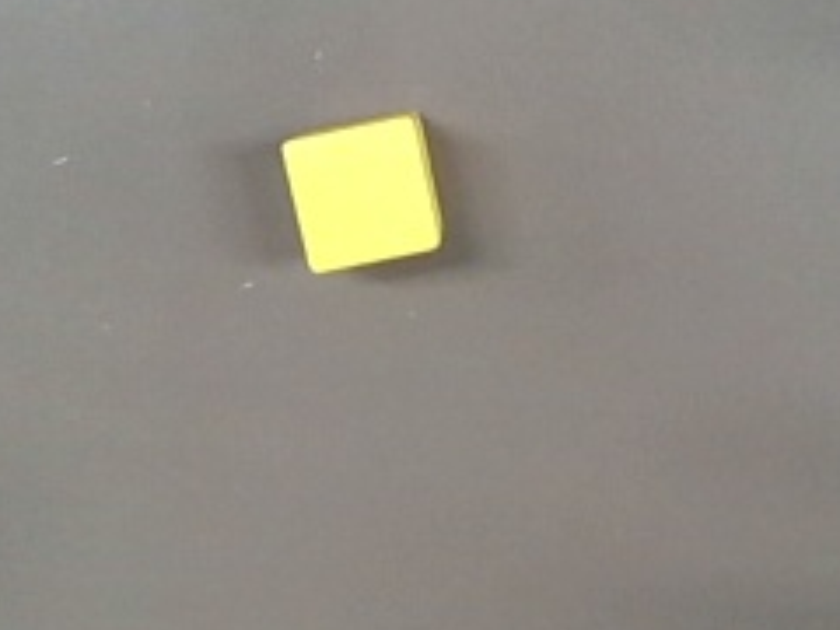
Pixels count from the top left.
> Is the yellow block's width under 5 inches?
Yes
